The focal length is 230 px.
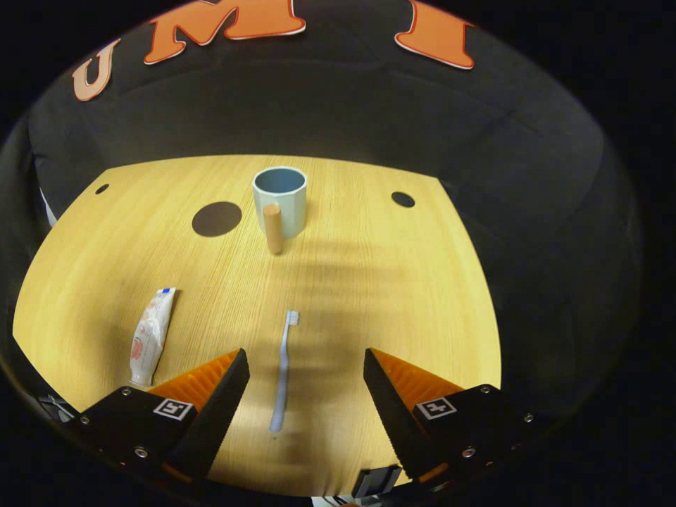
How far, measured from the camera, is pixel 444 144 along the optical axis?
0.46m

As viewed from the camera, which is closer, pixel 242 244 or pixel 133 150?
pixel 242 244

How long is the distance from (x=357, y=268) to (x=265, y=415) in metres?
0.25

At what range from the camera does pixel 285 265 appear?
30.7 cm

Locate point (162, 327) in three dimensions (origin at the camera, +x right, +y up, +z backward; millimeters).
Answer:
(-210, -103, -199)

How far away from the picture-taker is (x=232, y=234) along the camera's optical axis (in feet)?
1.08

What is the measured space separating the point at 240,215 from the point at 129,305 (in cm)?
25.4

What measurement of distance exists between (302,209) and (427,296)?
0.766ft

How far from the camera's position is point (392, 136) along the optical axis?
1.516 ft

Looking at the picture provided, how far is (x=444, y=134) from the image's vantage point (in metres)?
0.43

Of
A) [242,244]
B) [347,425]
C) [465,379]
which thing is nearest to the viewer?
[347,425]

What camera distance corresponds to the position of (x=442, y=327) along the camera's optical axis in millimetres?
279

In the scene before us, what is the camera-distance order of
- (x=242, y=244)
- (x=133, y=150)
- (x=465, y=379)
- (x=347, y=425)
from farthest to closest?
1. (x=133, y=150)
2. (x=242, y=244)
3. (x=465, y=379)
4. (x=347, y=425)

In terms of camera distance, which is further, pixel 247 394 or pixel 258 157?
pixel 258 157

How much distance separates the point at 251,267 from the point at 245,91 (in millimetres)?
422

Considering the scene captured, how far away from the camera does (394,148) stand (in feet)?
1.63

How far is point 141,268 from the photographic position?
0.840ft

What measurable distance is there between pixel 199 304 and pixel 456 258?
41.8cm

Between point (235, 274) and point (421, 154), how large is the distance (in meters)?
0.53

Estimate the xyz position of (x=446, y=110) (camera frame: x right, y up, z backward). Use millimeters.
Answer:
(258, 356, -364)

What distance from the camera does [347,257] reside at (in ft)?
1.09

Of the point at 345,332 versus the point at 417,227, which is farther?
the point at 417,227

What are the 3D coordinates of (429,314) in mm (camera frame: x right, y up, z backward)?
(131, -94, -289)
